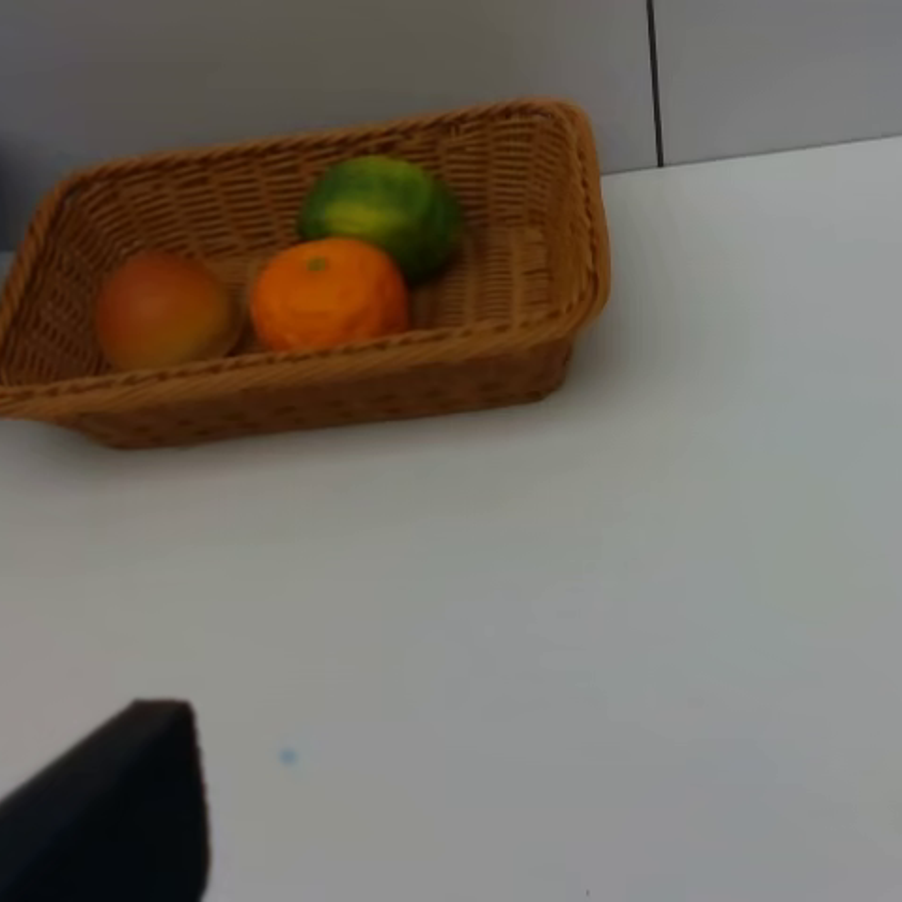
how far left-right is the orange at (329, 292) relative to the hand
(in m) It's 0.110 meters left.
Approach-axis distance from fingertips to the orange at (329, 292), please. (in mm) 411 millimeters in the pointing direction.
